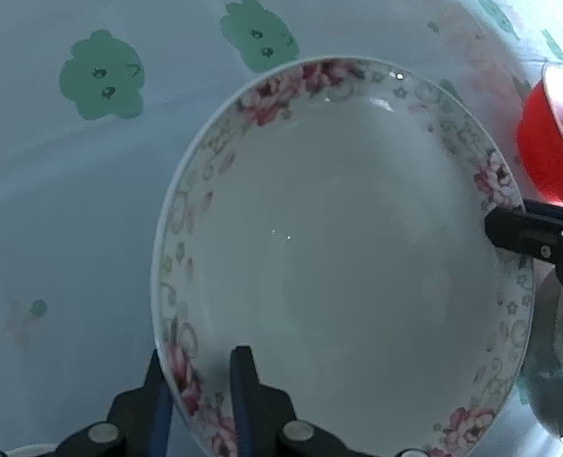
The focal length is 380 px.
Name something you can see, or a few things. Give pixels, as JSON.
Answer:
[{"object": "red plastic bowl", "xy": [562, 148]}]

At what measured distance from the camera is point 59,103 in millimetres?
162

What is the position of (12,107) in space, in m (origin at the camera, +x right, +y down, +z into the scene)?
(-0.135, -0.068, 0.155)

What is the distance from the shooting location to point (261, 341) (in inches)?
5.36

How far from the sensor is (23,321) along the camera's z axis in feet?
0.43

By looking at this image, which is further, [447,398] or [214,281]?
[447,398]

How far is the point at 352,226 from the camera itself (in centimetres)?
15.8

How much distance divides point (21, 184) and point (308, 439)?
16.2 centimetres

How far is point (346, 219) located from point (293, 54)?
4.33 inches

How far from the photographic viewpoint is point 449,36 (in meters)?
0.26

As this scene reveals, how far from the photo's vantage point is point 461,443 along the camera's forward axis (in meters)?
0.14

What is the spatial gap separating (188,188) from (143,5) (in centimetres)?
15.4

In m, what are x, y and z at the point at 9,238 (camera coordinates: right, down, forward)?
(-0.120, 0.002, 0.139)

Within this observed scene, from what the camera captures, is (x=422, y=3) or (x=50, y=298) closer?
(x=50, y=298)

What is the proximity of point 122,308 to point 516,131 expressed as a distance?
0.29 metres

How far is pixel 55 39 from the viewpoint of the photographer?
6.74 inches

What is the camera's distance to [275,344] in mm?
139

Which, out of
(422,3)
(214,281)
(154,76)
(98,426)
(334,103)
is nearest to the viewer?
(98,426)
